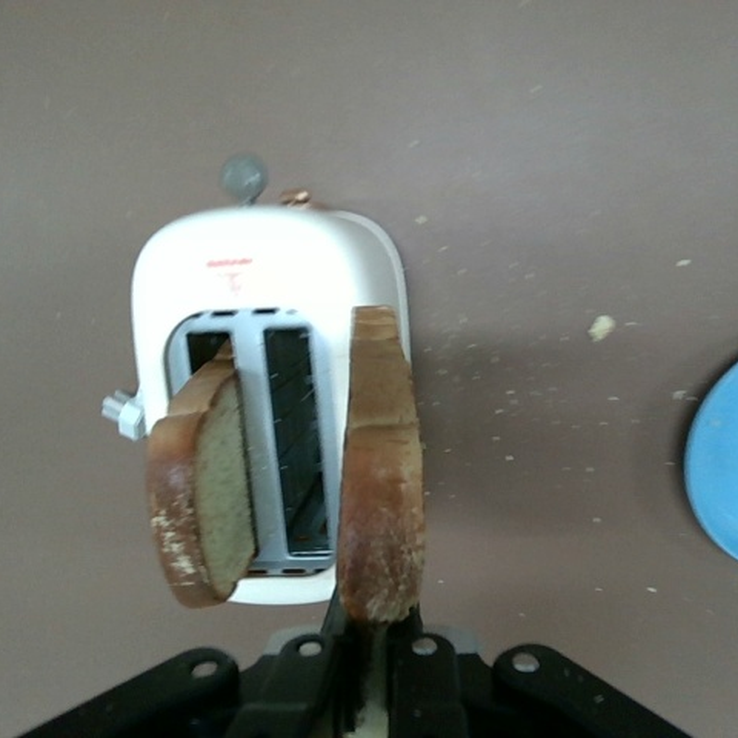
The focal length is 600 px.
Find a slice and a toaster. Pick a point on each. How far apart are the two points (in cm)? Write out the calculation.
Slice: pixel (197, 449), depth ~ 25.7 cm
Toaster: pixel (268, 280), depth ~ 29.7 cm
Offset across the image ~ 8.2 cm
Depth offset = 29.7 - 25.7 = 4.0 cm
Total distance = sqrt(offset across the image**2 + depth offset**2) = sqrt(8.2**2 + 4.0**2) = 9.1 cm
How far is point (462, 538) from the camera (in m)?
0.497
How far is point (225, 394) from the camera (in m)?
0.297
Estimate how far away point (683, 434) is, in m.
0.465
